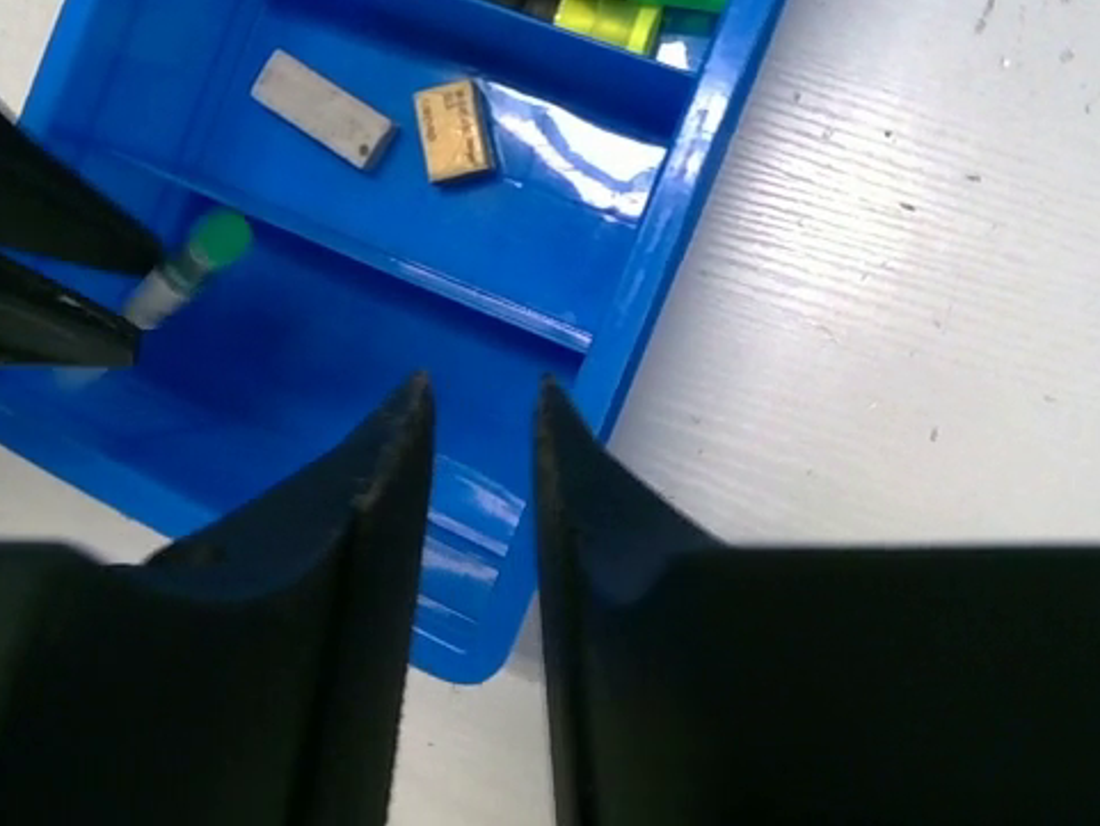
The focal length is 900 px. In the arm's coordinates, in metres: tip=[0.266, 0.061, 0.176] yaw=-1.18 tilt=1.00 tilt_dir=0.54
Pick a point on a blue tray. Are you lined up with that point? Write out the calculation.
Blue tray: pixel (515, 278)
Where the gripper would land if it went straight down: (608, 388)
Error right in the picture ≈ -0.032 m
Error up in the picture ≈ 0.038 m
Picture right, in the arm's axes = (cos(yaw), sin(yaw)) = (cos(-1.18), sin(-1.18)) = (0.381, -0.925)
Picture up, in the arm's axes = (-sin(yaw), cos(yaw)) = (0.925, 0.381)
Move = error right × picture right + error up × picture up = -0.032 × (0.381, -0.925) + 0.038 × (0.925, 0.381) = (0.023, 0.044) m
Goal = tip + move = (0.266, 0.061) + (0.023, 0.044) = (0.289, 0.105) m
Distance to move = √(0.023² + 0.044²) = 0.050 m
Lined up (within 0.02 m)? 0.050 ≥ 0.02, so no
